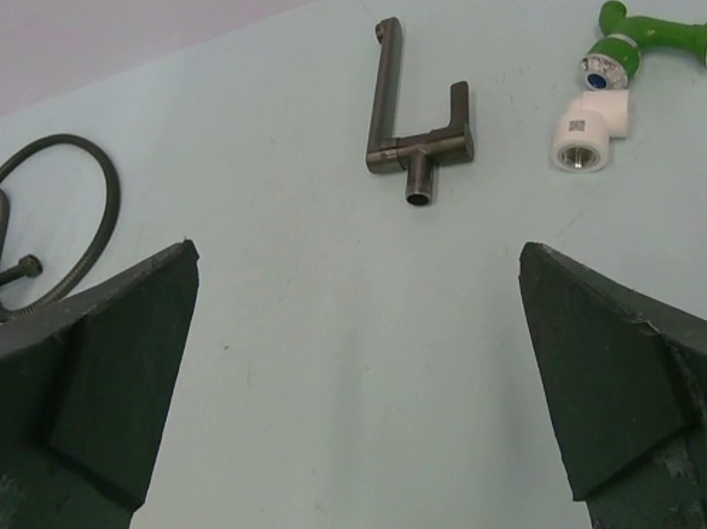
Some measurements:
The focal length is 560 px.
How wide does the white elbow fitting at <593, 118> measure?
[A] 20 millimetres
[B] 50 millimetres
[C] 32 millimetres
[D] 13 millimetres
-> [B] 50 millimetres
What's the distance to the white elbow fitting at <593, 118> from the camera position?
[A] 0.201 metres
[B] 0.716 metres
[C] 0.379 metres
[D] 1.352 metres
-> [C] 0.379 metres
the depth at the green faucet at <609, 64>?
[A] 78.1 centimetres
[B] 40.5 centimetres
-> [B] 40.5 centimetres
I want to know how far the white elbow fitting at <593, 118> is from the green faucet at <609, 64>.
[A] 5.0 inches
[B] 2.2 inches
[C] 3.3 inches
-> [B] 2.2 inches
